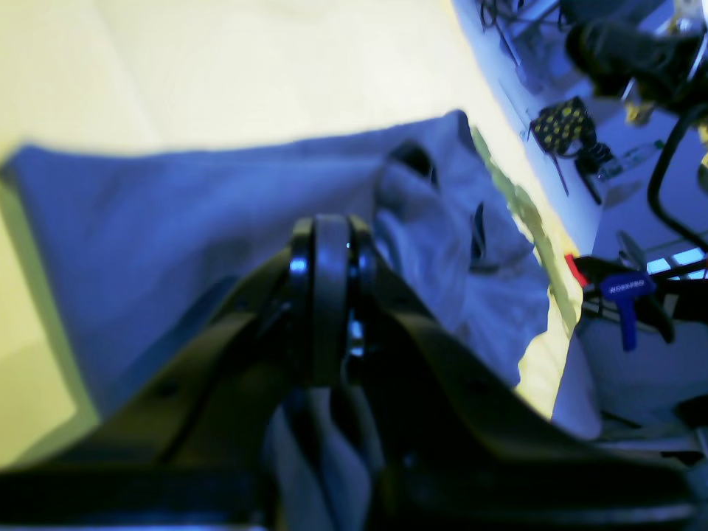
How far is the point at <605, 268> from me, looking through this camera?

The point at <605, 268> sits about 64.0 centimeters away.

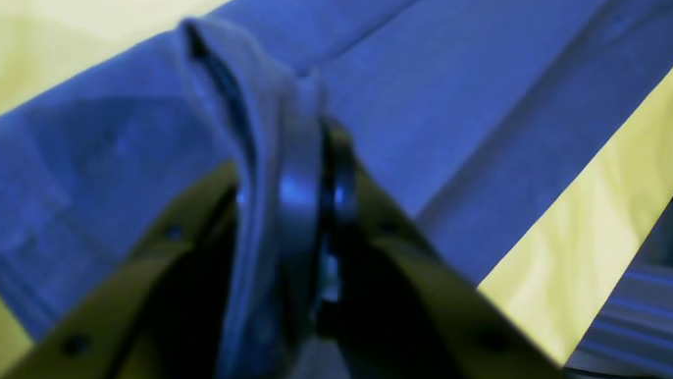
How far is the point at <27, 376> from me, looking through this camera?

The point at <27, 376> sits about 5.8 centimeters away.

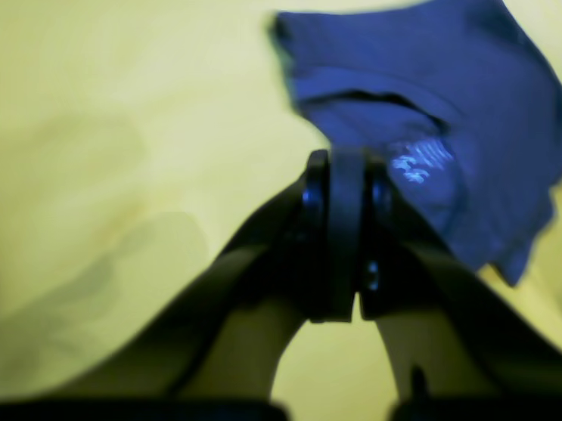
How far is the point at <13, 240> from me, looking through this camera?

The point at <13, 240> sits about 18.0 centimeters away.

